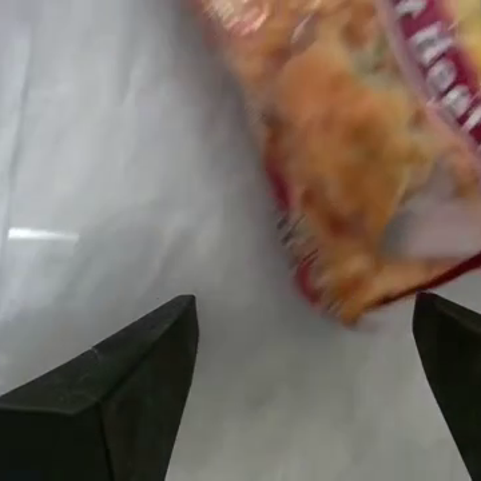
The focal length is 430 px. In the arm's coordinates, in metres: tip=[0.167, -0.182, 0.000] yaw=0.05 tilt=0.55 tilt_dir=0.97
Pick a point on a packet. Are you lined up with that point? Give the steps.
Packet: at (424, 201)
Spot straight below the gripper: (309, 320)
Offset right in the picture ≈ 0.020 m
Offset up in the picture ≈ 0.028 m
Picture right, in the arm's axes = (cos(yaw), sin(yaw)) = (cos(0.05), sin(0.05)) = (0.999, 0.050)
Picture up, in the arm's axes = (-sin(yaw), cos(yaw)) = (-0.050, 0.999)
Move = offset right · picture right + offset up · picture up = 0.020 · (0.999, 0.050) + 0.028 · (-0.050, 0.999) = (0.019, 0.029) m
New position = tip + move = (0.167, -0.182) + (0.019, 0.029) = (0.186, -0.153) m
Distance to move = √(0.019² + 0.029²) = 0.035 m
Lined up (within 0.02 m)? 0.035 ≥ 0.02, so no
